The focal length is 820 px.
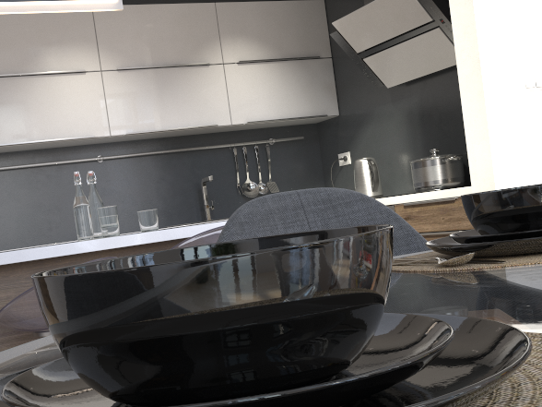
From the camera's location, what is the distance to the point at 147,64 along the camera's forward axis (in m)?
5.14

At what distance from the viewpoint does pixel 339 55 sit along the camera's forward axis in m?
5.68

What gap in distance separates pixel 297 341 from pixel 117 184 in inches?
202

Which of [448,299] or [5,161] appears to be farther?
[5,161]

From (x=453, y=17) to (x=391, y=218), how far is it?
248cm

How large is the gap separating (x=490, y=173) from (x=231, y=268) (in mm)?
3492

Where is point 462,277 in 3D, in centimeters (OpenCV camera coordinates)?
(19, 7, 80)

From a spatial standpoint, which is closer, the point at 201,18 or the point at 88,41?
the point at 88,41

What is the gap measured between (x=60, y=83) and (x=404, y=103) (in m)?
2.08

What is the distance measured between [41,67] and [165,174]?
1.10 meters

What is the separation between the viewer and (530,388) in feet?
1.12

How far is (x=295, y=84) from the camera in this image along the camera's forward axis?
5609 millimetres

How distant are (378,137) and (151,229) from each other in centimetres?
264

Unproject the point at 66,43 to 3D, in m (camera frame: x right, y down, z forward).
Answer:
(-1.23, -0.96, 4.92)

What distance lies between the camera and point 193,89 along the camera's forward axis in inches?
207

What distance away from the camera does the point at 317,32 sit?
5.72m

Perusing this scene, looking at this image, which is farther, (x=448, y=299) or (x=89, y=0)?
(x=89, y=0)

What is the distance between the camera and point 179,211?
5.50 metres

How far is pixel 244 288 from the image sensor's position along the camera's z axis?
0.29 metres

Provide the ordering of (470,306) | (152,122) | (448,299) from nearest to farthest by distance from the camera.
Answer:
(470,306), (448,299), (152,122)

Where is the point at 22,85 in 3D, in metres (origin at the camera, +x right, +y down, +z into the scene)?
(-1.46, -0.69, 4.78)

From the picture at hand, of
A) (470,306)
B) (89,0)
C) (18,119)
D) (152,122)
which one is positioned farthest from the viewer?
(152,122)

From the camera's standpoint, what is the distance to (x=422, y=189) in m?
4.55
